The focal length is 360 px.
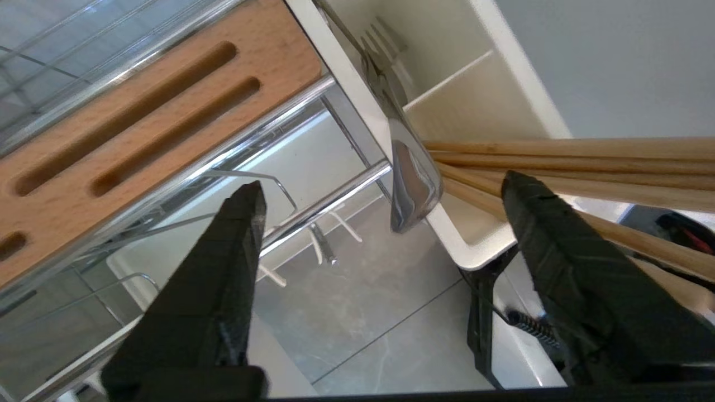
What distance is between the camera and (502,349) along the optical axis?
0.562m

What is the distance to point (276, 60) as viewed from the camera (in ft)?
0.522

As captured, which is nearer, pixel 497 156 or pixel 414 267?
pixel 497 156

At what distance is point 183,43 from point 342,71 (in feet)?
0.231

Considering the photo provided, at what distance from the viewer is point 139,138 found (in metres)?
0.165

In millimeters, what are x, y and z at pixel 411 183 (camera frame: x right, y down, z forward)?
(23, -9, 151)

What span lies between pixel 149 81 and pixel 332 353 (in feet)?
2.209

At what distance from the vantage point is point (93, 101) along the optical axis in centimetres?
16.2

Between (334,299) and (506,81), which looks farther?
(334,299)

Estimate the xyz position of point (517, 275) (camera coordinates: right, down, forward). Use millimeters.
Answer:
(241, 105, 536)

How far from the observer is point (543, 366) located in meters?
0.568

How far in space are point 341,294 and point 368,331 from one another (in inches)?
3.94

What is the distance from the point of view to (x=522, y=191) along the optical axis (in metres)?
0.107

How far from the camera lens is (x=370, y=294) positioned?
28.55 inches

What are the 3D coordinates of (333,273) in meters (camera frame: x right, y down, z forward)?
(-0.044, 0.133, 0.711)

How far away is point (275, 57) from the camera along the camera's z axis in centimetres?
15.9

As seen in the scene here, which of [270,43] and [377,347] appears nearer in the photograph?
[270,43]

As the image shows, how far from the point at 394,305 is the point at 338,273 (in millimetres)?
134

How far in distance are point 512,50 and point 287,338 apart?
67.2 cm

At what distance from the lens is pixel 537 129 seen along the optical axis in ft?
0.550
